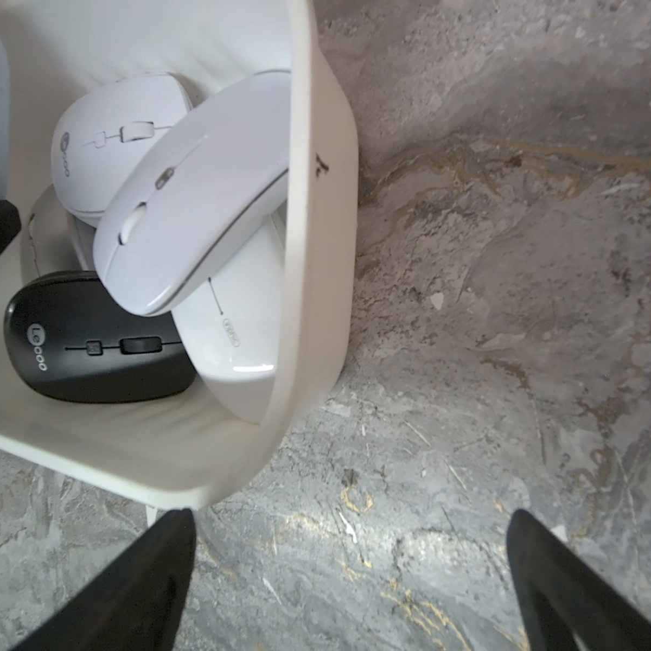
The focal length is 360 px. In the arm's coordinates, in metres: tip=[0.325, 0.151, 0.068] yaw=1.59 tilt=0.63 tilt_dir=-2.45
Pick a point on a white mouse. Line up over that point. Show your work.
White mouse: at (112, 125)
Spot straight below the gripper: (412, 456)
Gap right in the picture ≈ -0.131 m
Gap up in the picture ≈ 0.137 m
Picture right, in the arm's axes = (cos(yaw), sin(yaw)) = (cos(1.59), sin(1.59)) = (-0.019, 1.000)
Picture up, in the arm's axes = (-sin(yaw), cos(yaw)) = (-1.000, -0.019)
Move = gap right × picture right + gap up × picture up = -0.131 × (-0.019, 1.000) + 0.137 × (-1.000, -0.019) = (-0.135, -0.134) m
New position = tip + move = (0.325, 0.151) + (-0.135, -0.134) = (0.190, 0.017) m
Distance to move = √((-0.135)² + (-0.134)²) = 0.190 m
Lined up already (within 0.02 m)? 0.190 ≥ 0.02, so no
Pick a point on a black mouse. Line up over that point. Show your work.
Black mouse: at (87, 351)
Spot straight below the gripper: (412, 456)
Gap right in the picture ≈ -0.138 m
Gap up in the picture ≈ 0.039 m
Picture right, in the arm's axes = (cos(yaw), sin(yaw)) = (cos(1.59), sin(1.59)) = (-0.019, 1.000)
Picture up, in the arm's axes = (-sin(yaw), cos(yaw)) = (-1.000, -0.019)
Move = gap right × picture right + gap up × picture up = -0.138 × (-0.019, 1.000) + 0.039 × (-1.000, -0.019) = (-0.036, -0.139) m
New position = tip + move = (0.325, 0.151) + (-0.036, -0.139) = (0.289, 0.012) m
Distance to move = √((-0.036)² + (-0.139)²) = 0.144 m
Lined up already (within 0.02 m)? 0.144 ≥ 0.02, so no
